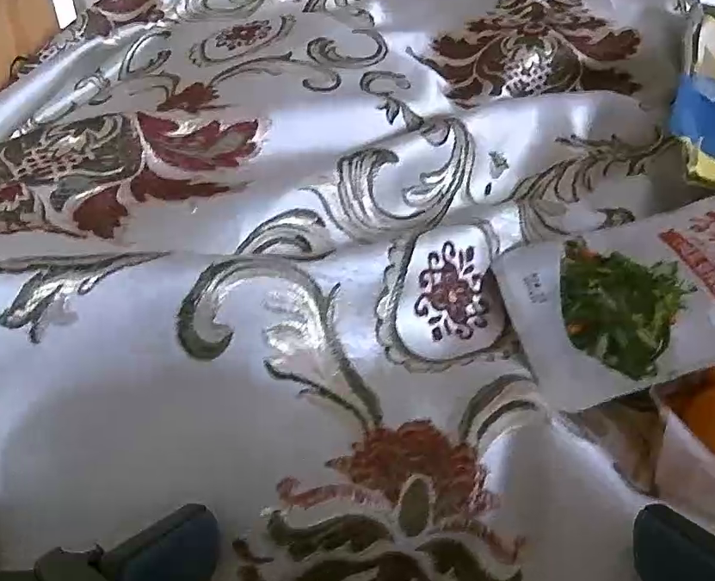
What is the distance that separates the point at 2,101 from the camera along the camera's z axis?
357 millimetres

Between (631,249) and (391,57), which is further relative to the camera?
(391,57)

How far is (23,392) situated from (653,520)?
0.507ft

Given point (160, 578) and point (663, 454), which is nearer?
point (160, 578)

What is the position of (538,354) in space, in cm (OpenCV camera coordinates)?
(6.4, 2.2, 22.1)

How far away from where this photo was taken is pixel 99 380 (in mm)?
165

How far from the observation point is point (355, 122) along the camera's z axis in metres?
0.321

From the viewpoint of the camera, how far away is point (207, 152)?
281mm

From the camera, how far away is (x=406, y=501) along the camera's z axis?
0.533 feet

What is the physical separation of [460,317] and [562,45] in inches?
11.01

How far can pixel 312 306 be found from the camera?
20.6cm

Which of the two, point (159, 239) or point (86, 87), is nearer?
point (159, 239)

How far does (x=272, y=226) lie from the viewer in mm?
251

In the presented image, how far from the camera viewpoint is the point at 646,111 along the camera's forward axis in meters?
0.361

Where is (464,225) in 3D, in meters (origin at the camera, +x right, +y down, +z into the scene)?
(0.044, -0.027, 0.266)

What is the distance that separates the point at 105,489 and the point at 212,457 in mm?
31

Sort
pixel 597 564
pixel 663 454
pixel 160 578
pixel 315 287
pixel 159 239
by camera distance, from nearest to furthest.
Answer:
pixel 160 578, pixel 597 564, pixel 663 454, pixel 315 287, pixel 159 239

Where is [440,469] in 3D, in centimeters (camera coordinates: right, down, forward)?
(2.2, 4.8, 16.8)

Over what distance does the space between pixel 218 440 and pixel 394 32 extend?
0.379m

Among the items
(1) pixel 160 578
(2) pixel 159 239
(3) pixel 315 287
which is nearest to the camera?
(1) pixel 160 578

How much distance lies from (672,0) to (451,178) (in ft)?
1.019

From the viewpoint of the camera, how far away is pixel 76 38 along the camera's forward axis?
0.416 metres

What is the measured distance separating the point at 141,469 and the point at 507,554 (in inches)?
3.98
